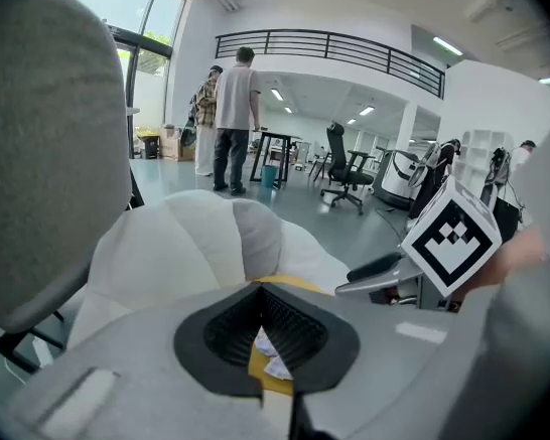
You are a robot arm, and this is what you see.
(1) In this photo, does the office chair seen at (347, 172) lie less than 2.1 m from the point the shot was taken from?
Solution: yes
(2) How far would I have to move to get from the spot at pixel (198, 105) to the office chair seen at (347, 172) in a straight line?
Solution: Looks like 2.05 m.
(3) i need the depth for the spot at pixel (145, 255)
Solution: That's 0.22 m.
(4) How long would a straight line from the spot at pixel (129, 284) to the spot at pixel (145, 255) be?
Solution: 0.06 m or so.
(5) Order the spot at pixel (204, 109) and the spot at pixel (352, 203) by distance to the camera: which is closest?
Solution: The spot at pixel (204, 109), I think.
(6) Which is nearest the camera out of the spot at pixel (381, 140) and the spot at pixel (129, 284)?
Solution: The spot at pixel (129, 284) is nearer the lens.
